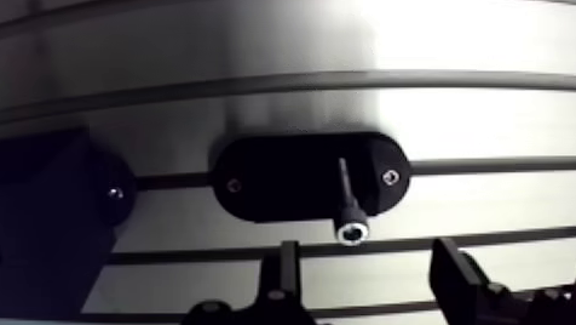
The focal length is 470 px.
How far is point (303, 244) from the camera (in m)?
0.272
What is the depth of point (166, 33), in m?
0.212
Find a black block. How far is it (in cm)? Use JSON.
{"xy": [10, 232], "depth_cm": 18.6}
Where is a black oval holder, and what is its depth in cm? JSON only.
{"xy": [307, 177], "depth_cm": 22.9}
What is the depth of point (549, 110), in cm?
22.8
